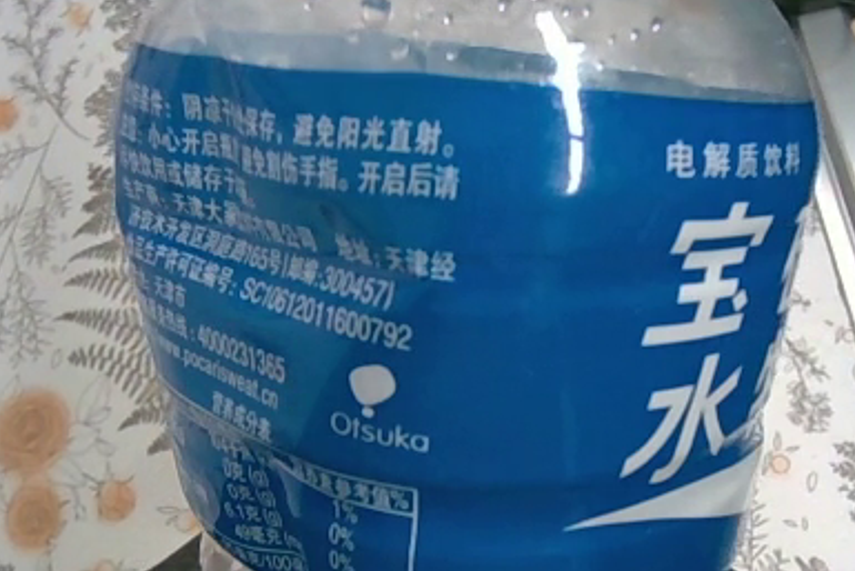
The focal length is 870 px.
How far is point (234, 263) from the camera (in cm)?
6.4
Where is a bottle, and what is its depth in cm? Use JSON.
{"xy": [469, 143], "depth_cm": 5.3}
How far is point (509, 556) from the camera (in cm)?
6.6
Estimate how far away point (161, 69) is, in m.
0.064
